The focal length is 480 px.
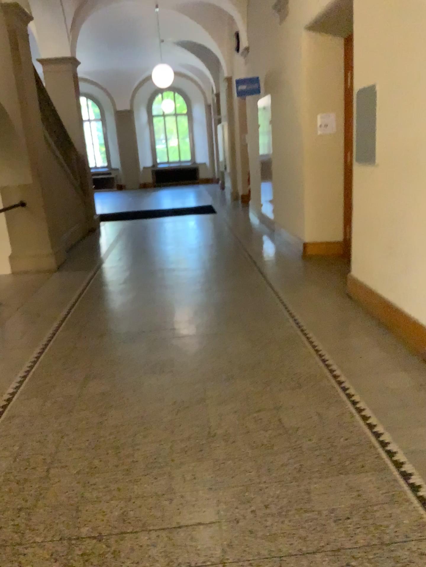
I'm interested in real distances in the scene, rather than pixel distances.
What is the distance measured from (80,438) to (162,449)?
1.56 ft

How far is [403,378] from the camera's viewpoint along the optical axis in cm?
295

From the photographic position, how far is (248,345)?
3.60 metres

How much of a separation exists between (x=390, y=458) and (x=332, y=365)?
0.98 metres

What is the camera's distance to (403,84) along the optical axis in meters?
3.16

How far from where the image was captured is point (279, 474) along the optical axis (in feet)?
7.12

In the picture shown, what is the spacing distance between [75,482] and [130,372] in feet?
3.70

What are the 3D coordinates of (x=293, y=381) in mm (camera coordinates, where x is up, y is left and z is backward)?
(-654, -509, -3006)

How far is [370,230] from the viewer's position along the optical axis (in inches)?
156

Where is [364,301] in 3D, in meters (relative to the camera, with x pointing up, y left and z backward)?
(-0.21, -1.32, -4.16)

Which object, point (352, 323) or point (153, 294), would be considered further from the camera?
point (153, 294)

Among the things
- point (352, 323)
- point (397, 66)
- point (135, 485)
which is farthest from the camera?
point (352, 323)

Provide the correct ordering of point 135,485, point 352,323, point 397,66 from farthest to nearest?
point 352,323, point 397,66, point 135,485

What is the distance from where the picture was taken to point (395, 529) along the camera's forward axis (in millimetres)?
1816

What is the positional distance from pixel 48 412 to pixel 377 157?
9.70 ft

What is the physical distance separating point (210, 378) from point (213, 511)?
119 centimetres

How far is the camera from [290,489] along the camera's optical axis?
2.07 meters

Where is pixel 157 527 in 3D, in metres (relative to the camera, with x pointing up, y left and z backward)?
(-1.00, 0.22, -1.92)

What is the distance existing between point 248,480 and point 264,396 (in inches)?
29.4

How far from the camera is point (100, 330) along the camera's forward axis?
13.4 feet

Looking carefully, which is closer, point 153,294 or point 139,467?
point 139,467

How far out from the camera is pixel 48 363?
3.52 m
